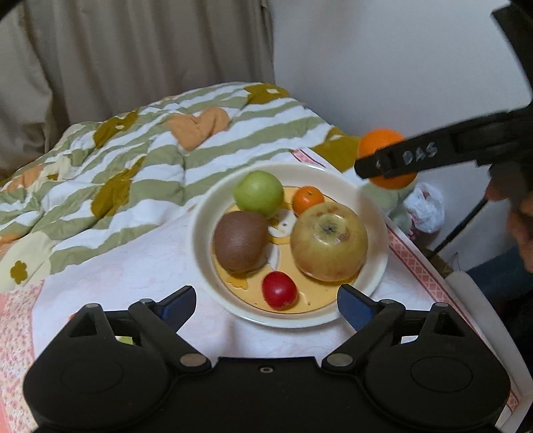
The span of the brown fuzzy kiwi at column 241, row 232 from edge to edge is 5.1 centimetres.
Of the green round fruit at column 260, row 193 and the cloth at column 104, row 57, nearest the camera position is the green round fruit.
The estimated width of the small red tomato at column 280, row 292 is 2.9 centimetres.
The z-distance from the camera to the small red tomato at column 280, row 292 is 20.7 centimetres.
